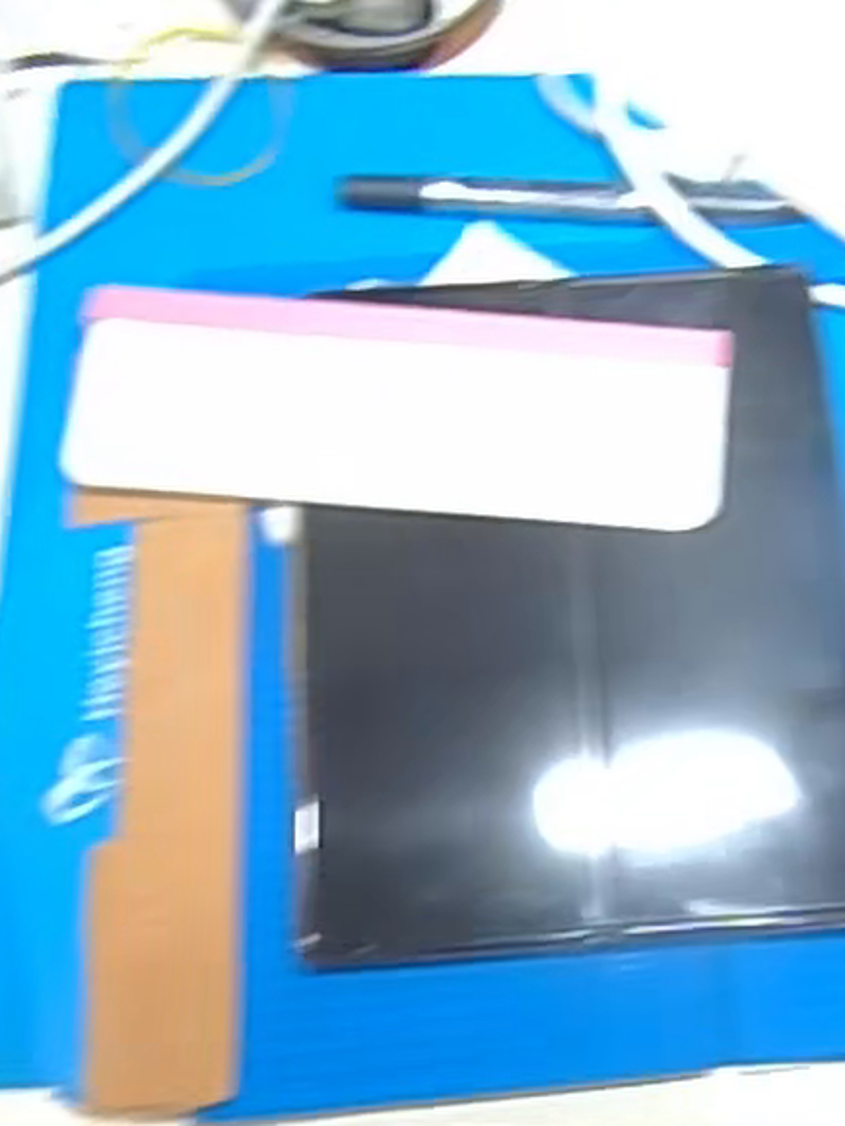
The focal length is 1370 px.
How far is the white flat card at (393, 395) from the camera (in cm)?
32.4
